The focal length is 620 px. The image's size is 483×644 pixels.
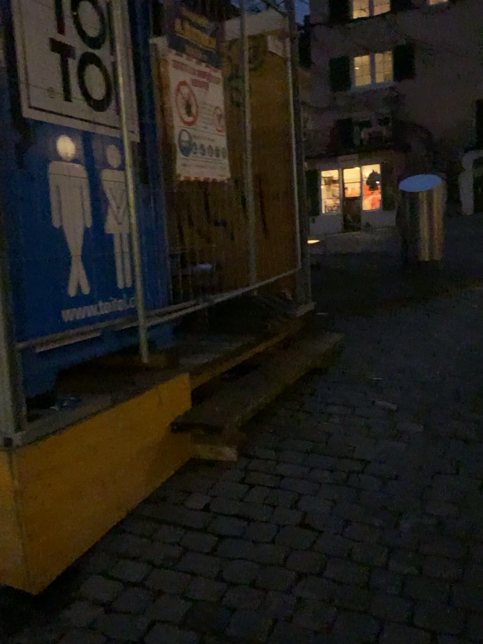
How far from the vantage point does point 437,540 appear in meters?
2.29

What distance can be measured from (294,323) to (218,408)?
1.51 metres

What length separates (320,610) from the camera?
77.3 inches

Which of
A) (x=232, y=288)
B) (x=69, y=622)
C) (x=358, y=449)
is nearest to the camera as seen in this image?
(x=69, y=622)

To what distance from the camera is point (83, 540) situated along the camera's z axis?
2302 mm

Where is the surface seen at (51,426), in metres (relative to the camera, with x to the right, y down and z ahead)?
(-0.67, 0.37, 2.19)

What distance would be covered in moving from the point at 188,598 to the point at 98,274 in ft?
4.36

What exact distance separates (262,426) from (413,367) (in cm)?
141

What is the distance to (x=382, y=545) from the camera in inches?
89.3

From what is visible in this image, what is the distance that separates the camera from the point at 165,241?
119 inches

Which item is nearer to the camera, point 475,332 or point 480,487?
point 480,487

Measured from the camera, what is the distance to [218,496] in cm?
267

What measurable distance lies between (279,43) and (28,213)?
9.04 ft

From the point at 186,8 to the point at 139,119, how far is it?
0.70 meters

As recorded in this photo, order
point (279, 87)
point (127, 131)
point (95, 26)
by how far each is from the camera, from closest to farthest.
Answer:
1. point (95, 26)
2. point (127, 131)
3. point (279, 87)

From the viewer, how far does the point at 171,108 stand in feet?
9.83

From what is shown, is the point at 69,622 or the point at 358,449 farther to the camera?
the point at 358,449

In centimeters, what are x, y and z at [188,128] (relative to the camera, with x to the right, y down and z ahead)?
(-27, -99, 314)

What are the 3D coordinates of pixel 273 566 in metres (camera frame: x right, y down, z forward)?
(0.11, 0.85, 2.18)

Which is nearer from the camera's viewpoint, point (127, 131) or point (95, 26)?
point (95, 26)

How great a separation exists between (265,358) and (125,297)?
1322mm

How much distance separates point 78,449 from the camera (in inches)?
89.5

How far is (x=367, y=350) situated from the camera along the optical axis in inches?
177
